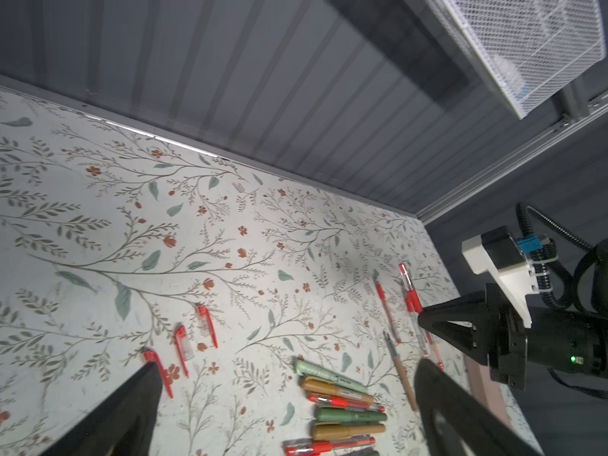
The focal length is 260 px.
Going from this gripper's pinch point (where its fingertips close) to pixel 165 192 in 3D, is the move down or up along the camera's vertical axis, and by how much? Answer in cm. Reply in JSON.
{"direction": "up", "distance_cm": 9.9}

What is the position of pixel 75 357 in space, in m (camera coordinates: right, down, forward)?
(-0.211, 0.112, 0.220)

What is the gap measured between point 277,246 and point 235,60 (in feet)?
0.935

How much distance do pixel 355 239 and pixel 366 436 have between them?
0.352 meters

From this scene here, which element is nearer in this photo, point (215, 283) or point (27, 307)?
point (27, 307)

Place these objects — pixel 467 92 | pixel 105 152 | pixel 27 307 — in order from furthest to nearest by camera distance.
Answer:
pixel 467 92
pixel 105 152
pixel 27 307

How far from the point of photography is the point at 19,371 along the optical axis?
19.6cm

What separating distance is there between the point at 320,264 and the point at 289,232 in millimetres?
84

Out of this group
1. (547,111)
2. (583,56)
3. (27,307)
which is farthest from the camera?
(547,111)

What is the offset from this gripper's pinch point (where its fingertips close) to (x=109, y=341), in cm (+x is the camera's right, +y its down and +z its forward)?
(-18.8, 5.6, 14.6)

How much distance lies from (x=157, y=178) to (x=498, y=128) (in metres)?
0.800

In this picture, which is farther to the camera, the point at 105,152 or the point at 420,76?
the point at 420,76

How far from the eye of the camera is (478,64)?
0.378m

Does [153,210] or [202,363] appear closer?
[202,363]

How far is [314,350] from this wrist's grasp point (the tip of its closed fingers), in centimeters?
31.8

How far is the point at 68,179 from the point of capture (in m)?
0.287

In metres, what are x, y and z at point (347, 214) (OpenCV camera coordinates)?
(0.106, -0.031, 0.648)

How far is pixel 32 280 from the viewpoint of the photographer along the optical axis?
0.742 feet

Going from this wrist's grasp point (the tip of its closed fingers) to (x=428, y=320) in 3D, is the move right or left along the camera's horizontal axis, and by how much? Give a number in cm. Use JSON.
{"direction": "right", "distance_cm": 16.8}

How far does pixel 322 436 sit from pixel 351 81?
51.7 centimetres

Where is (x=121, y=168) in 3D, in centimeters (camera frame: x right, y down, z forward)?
(-25.4, -7.8, 33.7)

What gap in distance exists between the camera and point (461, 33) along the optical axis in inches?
12.30

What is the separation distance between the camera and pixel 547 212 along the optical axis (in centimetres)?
74.1

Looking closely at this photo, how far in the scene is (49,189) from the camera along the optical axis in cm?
27.1

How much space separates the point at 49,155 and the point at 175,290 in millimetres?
215

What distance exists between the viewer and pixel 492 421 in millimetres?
69

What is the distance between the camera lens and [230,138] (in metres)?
0.501
